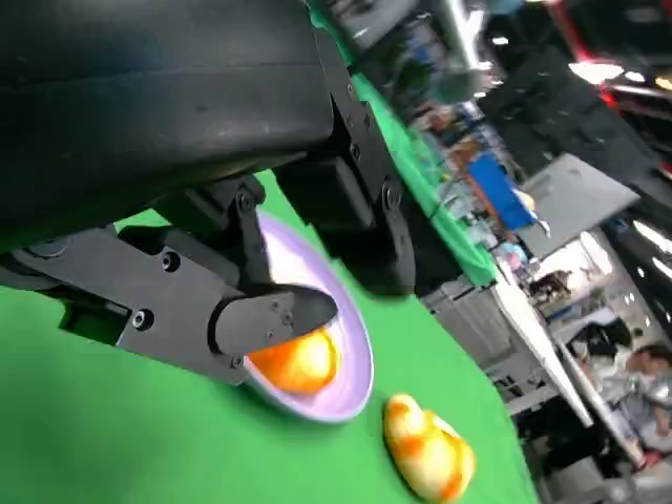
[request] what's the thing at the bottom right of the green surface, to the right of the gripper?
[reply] It's a lumpy pale yellow object with orange patches, maybe a toy or a piece of fake food.
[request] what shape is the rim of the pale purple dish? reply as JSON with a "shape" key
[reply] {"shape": "round"}
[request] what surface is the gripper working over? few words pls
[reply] a bright green tabletop
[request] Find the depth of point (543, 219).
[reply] 1.48 m
